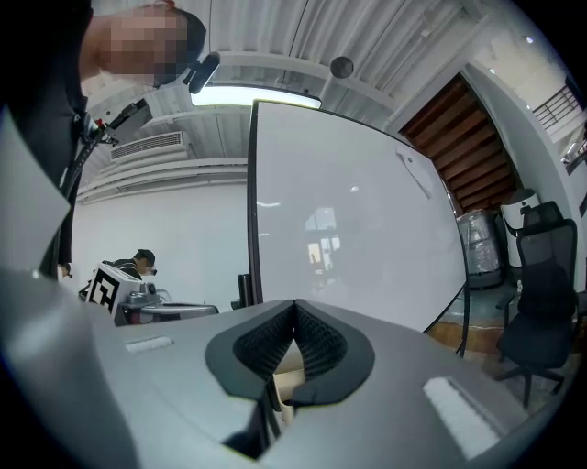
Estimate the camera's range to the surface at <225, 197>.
210.7 cm.
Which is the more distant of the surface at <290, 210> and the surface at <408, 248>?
The surface at <408, 248>.
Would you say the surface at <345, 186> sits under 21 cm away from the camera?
No.
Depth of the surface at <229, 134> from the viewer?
164.5 cm.
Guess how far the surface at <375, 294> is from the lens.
30.2 cm.
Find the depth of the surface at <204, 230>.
186.9 cm.
